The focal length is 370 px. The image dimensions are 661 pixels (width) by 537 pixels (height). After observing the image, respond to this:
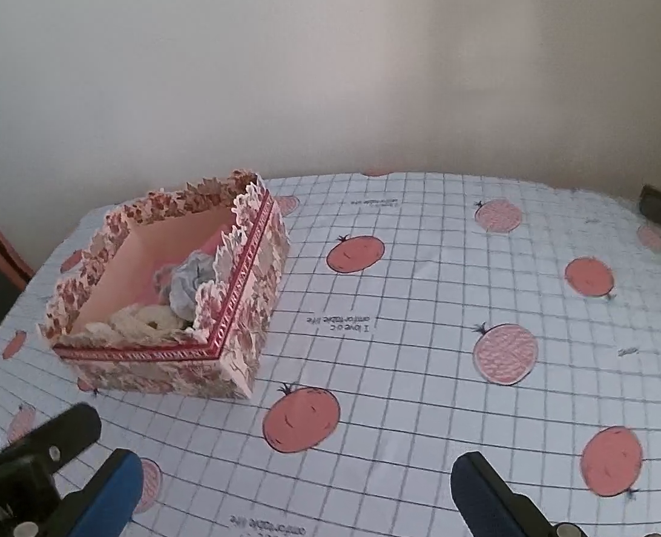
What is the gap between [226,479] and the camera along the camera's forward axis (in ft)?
0.914

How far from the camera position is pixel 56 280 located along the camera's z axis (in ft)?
1.991

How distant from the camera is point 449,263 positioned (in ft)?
1.368

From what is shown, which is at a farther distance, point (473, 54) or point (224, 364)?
point (473, 54)

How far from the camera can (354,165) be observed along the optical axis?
2.142ft

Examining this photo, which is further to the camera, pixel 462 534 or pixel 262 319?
pixel 262 319

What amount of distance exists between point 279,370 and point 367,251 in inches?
7.23

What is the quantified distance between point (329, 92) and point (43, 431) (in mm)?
595

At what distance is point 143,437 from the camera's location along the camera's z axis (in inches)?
12.68

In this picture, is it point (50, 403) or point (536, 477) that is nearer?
point (536, 477)

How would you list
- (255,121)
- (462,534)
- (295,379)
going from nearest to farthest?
1. (462,534)
2. (295,379)
3. (255,121)

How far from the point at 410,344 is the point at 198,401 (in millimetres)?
219

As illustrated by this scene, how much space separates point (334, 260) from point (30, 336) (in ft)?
1.804

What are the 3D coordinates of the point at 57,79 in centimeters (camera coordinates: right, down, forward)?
(-59.6, -48.3, 61.1)

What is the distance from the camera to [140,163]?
761 mm

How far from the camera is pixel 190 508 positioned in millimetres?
260

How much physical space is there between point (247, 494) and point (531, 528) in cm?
27.1

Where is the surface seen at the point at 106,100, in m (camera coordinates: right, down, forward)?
(-0.461, -0.394, 0.646)

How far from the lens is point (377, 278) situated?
0.420m

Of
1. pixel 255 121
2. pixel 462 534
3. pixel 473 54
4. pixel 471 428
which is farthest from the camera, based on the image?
pixel 255 121

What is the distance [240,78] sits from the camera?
0.578 meters

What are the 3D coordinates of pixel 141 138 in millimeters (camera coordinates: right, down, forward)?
(-396, -304, 710)

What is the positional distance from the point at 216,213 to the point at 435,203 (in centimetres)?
29.4
